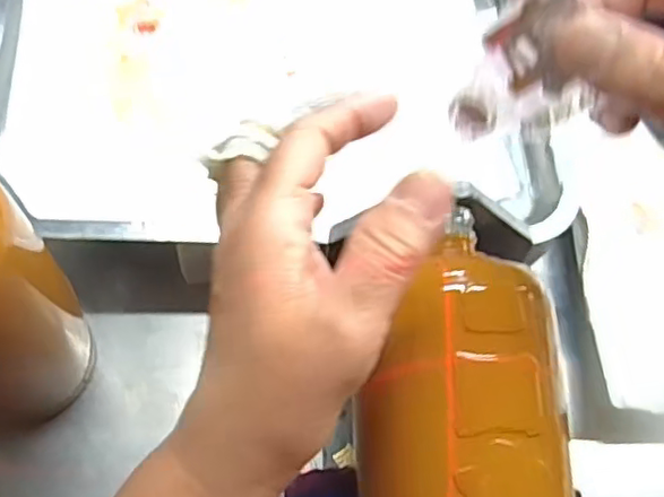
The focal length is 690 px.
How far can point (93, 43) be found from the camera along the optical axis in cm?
42.9

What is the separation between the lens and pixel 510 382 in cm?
26.4

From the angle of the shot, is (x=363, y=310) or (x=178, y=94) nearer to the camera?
(x=363, y=310)

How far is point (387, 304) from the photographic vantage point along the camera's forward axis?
0.203 m

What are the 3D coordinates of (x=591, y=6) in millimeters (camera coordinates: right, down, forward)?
(80, -76, 225)

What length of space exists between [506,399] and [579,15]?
0.135 metres

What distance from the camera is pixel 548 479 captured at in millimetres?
266

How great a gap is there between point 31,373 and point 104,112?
0.162 meters

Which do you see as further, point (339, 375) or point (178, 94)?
point (178, 94)

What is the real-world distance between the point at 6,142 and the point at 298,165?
0.768ft

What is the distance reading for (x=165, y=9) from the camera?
44.9cm

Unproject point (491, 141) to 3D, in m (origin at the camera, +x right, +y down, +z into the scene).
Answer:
(0.091, -0.063, 0.417)

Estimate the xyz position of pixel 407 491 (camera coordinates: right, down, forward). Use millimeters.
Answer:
(26, 90, 259)

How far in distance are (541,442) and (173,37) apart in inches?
12.86

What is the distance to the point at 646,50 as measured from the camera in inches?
8.45

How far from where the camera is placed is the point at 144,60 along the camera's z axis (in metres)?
0.430

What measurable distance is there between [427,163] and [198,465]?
0.262m

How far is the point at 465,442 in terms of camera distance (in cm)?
25.6

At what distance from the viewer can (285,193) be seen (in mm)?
221

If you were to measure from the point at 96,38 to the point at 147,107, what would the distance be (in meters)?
0.065
